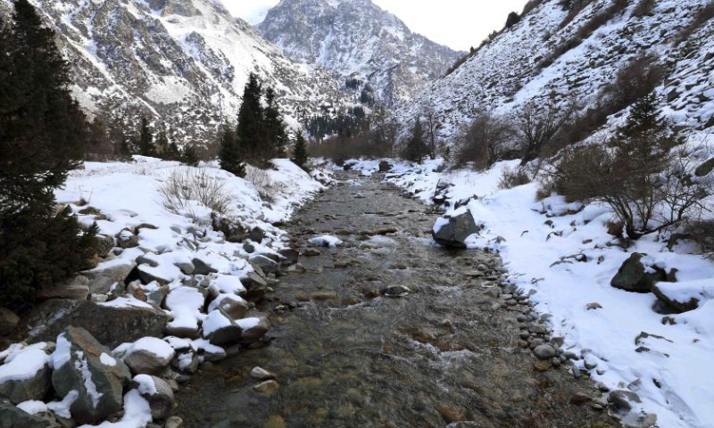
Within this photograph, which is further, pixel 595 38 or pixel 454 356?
pixel 595 38

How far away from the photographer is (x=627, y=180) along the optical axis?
24.3ft

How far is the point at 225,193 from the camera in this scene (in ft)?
45.6

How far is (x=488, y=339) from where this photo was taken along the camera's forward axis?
6.41 metres

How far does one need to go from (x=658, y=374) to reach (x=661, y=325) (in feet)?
4.10

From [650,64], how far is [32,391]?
27.7 m

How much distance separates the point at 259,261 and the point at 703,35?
25185 millimetres

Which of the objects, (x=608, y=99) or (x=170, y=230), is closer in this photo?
(x=170, y=230)

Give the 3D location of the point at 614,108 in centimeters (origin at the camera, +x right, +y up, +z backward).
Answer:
(1312, 539, -1777)

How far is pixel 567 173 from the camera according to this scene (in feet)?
35.9

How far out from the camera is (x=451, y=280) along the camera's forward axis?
30.1ft

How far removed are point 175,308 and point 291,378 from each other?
2.53 metres

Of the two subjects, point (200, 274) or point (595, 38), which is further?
point (595, 38)

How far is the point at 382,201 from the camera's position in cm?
2150

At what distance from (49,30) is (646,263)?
2692 cm

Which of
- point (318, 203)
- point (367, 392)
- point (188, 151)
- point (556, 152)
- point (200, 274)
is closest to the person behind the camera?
point (367, 392)

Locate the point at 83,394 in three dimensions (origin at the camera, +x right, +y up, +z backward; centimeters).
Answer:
(-300, -198, -383)

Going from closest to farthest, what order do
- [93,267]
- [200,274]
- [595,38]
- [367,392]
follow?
[367,392], [93,267], [200,274], [595,38]

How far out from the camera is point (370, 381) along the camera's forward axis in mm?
5277

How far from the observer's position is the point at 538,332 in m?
6.42

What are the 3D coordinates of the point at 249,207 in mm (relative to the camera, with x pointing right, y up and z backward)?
(-4462, 278, -14469)

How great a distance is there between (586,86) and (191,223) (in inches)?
1094

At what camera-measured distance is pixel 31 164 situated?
4449 millimetres
